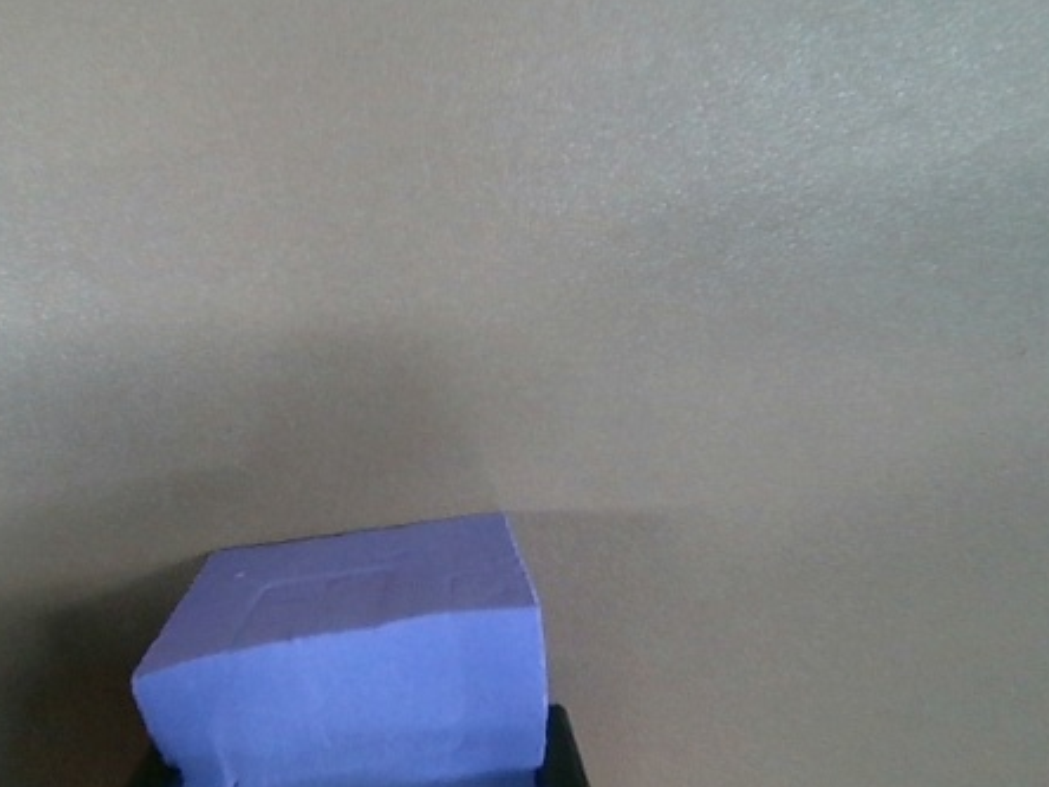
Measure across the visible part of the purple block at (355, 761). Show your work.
True size ≈ 5.3 cm
Endpoints: (185, 784), (541, 737)
Apparent size = √((541 - 185)² + (784 - 737)²) = 359 px
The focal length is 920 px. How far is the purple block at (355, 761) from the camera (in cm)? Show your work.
Depth = focal length × true size / apparent size = 920 × 5.3 / 359 = 13.6 cm
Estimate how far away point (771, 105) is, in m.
0.173
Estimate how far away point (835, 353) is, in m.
0.179
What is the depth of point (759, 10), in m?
0.170
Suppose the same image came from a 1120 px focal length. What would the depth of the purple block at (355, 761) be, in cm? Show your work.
Depth = focal length × true size / apparent size = 1120 × 5.3 / 359 = 16.5 cm
